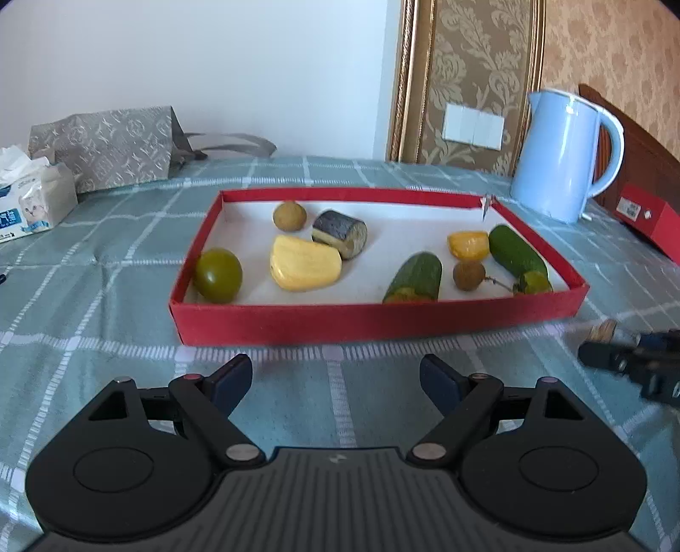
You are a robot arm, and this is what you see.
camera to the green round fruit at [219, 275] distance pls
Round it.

0.20m.

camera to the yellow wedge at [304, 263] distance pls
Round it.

0.22m.

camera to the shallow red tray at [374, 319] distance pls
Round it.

0.18m.

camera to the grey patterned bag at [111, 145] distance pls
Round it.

0.37m.

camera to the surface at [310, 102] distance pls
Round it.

0.66m.

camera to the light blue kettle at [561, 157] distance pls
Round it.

0.42m.

